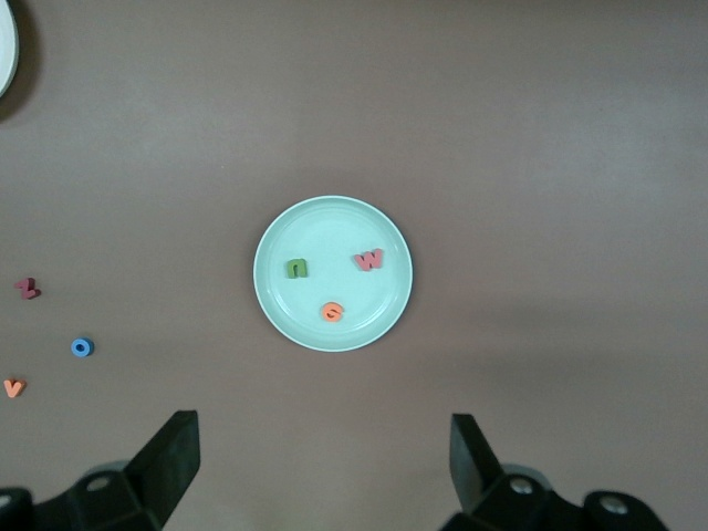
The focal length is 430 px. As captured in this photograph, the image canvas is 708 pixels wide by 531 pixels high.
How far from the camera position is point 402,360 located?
57.7cm

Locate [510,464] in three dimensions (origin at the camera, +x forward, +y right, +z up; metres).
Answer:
(0.598, 0.216, -0.277)

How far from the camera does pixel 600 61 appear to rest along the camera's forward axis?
519mm

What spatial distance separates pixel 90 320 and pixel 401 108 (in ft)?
1.62

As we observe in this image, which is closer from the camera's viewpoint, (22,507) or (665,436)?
(22,507)

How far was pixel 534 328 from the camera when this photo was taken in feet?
1.87

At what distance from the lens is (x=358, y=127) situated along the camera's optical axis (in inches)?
20.92

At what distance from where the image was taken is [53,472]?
0.60 metres

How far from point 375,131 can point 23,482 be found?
694mm

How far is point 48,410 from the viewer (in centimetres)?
59.0

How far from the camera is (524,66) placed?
1.706ft

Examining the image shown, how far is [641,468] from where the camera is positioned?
0.60m

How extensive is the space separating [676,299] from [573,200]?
0.20m

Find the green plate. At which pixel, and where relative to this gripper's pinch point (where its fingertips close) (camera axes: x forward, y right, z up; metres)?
[332, 227], offset (0.380, -0.020, 0.110)

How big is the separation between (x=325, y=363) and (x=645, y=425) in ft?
1.49

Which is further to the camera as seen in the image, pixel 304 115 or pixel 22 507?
pixel 304 115

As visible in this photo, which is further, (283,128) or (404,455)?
(404,455)

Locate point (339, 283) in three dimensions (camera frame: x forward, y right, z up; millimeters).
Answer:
(557, -23, -21)
